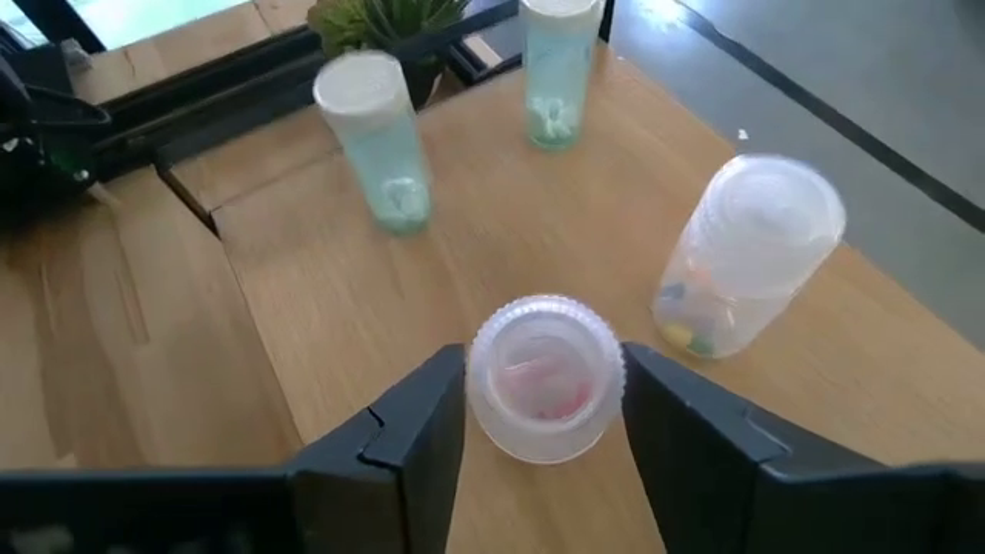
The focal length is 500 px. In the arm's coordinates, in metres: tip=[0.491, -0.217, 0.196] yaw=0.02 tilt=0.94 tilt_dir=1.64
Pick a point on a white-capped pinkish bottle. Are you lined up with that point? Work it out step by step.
White-capped pinkish bottle: at (542, 377)
Going straight down, the gripper lands at: (551, 362)
Gap right in the picture ≈ -0.003 m
Gap up in the picture ≈ -0.008 m
Picture right, in the arm's axes = (cos(yaw), sin(yaw)) = (cos(0.02), sin(0.02)) = (1.000, 0.020)
Picture up, in the arm's axes = (-sin(yaw), cos(yaw)) = (-0.020, 1.000)
Move = gap right · picture right + gap up · picture up = -0.003 · (1.000, 0.020) + (-0.008) · (-0.020, 1.000) = (-0.003, -0.008) m
Goal = tip + move = (0.491, -0.217) + (-0.003, -0.008) = (0.488, -0.225) m
Length of the move = √((-0.003)² + (-0.008)²) = 0.009 m
Lined up (within 0.02 m)? 0.009 < 0.02, so yes
